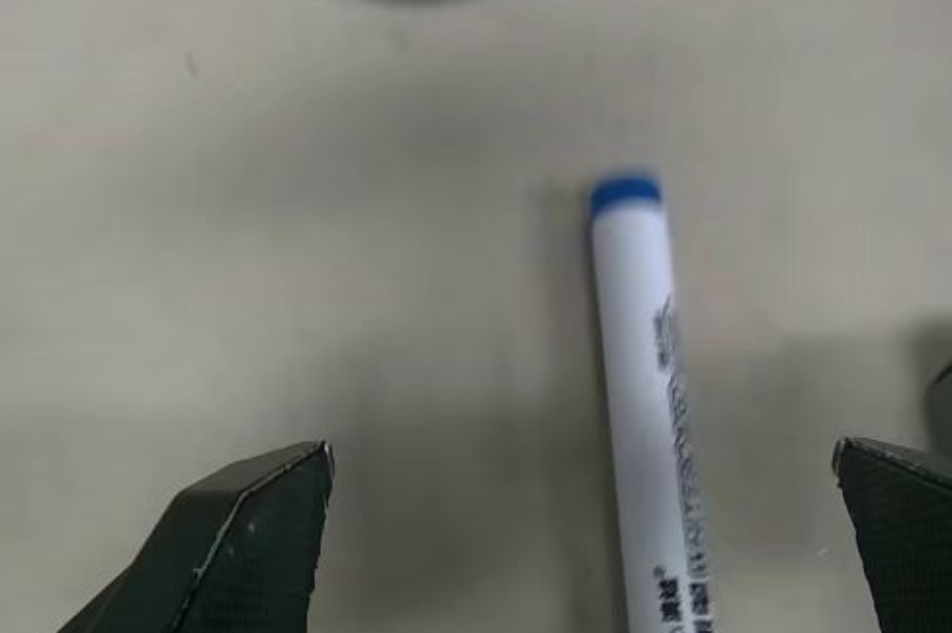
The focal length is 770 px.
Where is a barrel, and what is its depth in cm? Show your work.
Position in the image: (659, 516)
Edge pixels: (614, 525), (701, 517)
Apparent size = sqrt((701 - 614)**2 + (525 - 517)**2) = 87 px
Actual size ~ 1.4 cm
Distance = focal length * actual size / apparent size = 770 * 1.4 / 87 = 12.4 cm
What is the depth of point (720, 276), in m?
0.139
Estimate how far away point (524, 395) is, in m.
0.131
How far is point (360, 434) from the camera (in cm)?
12.6
